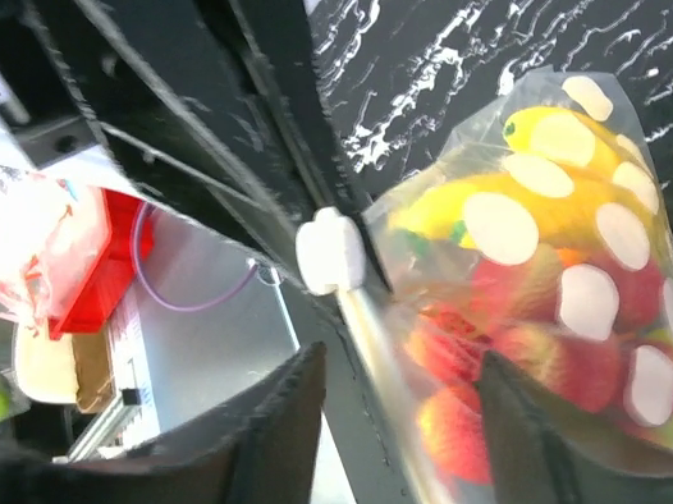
(1) In this image, is the slider narrower than 0.04m? (yes/no)
Solution: Yes
